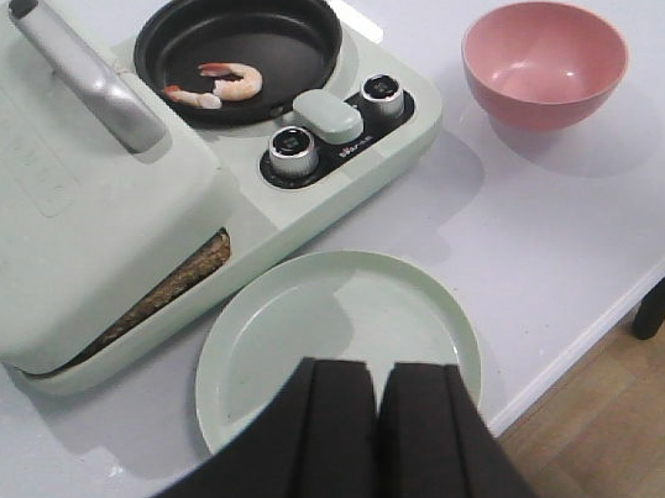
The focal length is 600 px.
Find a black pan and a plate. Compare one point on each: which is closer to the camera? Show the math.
Black pan: at (288, 38), depth: about 52.6 cm
Plate: at (371, 308), depth: about 43.1 cm
Depths: 43.1 < 52.6
Answer: plate
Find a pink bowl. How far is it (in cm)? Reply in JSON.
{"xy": [544, 63], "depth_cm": 54.3}
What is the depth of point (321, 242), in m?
0.470
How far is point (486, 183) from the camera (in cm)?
50.1
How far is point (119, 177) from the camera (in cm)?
34.8
